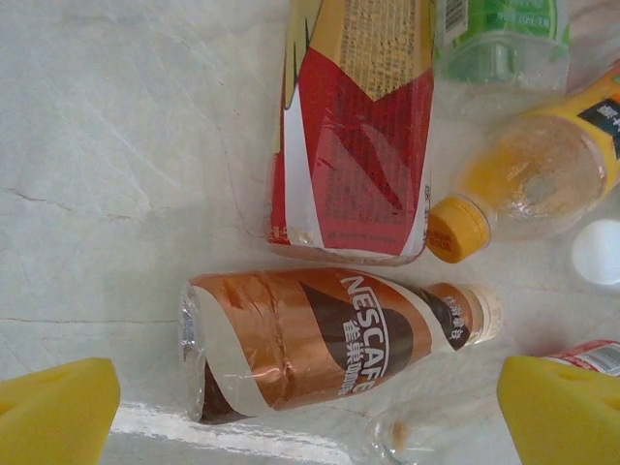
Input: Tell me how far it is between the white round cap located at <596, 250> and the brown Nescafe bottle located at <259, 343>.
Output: ~195 mm.
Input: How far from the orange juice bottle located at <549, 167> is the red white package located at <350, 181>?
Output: ~120 mm.
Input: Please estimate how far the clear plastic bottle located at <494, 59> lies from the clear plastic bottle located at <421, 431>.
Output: ~206 mm.
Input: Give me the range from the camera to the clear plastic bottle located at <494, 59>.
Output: ~177 mm.
